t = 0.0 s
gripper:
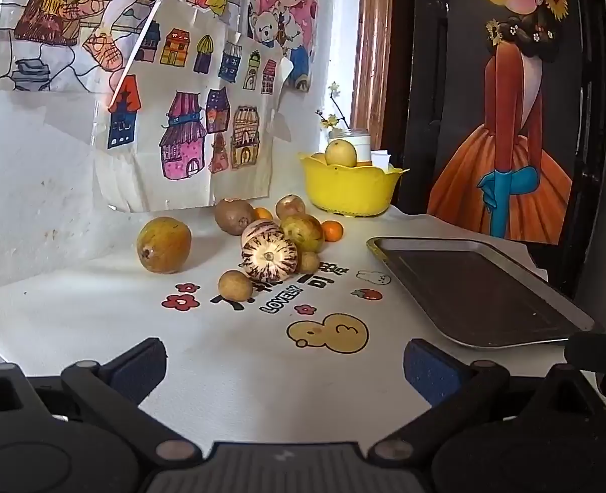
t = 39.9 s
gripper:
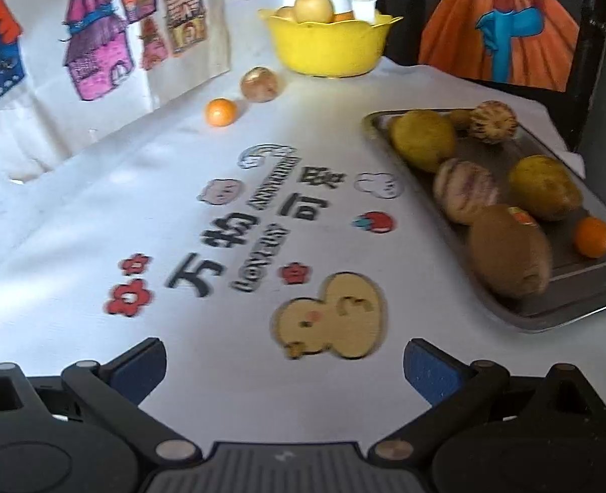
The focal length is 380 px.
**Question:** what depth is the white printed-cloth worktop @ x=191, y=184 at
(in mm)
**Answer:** The white printed-cloth worktop @ x=191, y=184 appears at a camera distance of 308 millimeters.

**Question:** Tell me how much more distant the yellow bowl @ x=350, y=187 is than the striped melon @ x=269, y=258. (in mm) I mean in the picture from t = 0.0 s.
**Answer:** The depth gap between the striped melon @ x=269, y=258 and the farther yellow bowl @ x=350, y=187 is 307 millimeters.

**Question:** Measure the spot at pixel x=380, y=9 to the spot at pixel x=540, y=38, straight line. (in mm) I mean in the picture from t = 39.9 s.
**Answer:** In the real scene, the spot at pixel x=380, y=9 and the spot at pixel x=540, y=38 are separated by 526 millimeters, point to point.

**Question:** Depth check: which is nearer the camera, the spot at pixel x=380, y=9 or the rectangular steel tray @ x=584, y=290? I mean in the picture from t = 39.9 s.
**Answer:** Looking at the spot at pixel x=380, y=9 and the rectangular steel tray @ x=584, y=290, the camera sits closer to the rectangular steel tray @ x=584, y=290.

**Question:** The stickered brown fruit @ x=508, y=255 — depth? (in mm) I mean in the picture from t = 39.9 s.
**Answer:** The z-distance from the camera to the stickered brown fruit @ x=508, y=255 is 191 millimeters.

